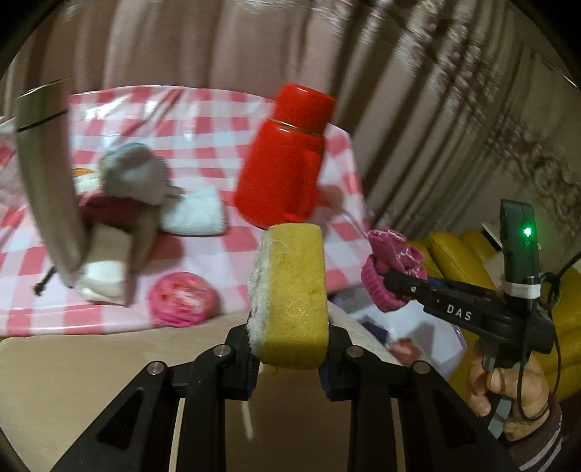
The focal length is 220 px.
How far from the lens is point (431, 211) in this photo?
1.307 metres

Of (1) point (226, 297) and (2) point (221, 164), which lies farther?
(2) point (221, 164)

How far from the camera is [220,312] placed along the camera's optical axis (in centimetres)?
23.6

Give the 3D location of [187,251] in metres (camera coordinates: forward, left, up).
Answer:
(0.280, 0.133, -0.002)

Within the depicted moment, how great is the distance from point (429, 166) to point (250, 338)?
4.078 ft

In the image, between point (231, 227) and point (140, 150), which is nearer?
point (140, 150)

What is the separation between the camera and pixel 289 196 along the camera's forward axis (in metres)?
0.323

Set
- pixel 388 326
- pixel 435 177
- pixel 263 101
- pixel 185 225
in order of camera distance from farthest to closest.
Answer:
pixel 435 177 → pixel 263 101 → pixel 388 326 → pixel 185 225

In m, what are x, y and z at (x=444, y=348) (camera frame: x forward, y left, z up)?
(0.419, -0.397, -0.247)

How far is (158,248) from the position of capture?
0.870ft

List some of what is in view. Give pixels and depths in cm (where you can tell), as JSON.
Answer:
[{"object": "steel bottle", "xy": [44, 181]}, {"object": "yellow sponge", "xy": [292, 293], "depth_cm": 8.1}, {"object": "grey hat", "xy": [133, 174], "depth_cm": 20.7}, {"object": "bunched magenta knit sock", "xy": [390, 270], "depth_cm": 20.6}, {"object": "white folded cloth", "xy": [194, 214], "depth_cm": 30.9}]

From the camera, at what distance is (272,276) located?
0.085 metres

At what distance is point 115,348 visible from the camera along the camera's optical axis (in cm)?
15.8

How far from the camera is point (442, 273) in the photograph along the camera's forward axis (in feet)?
1.979

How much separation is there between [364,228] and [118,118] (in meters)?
0.706

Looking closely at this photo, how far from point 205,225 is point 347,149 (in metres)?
0.374

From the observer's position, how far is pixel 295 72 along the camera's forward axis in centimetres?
53.3

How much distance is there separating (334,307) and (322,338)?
20.7 centimetres
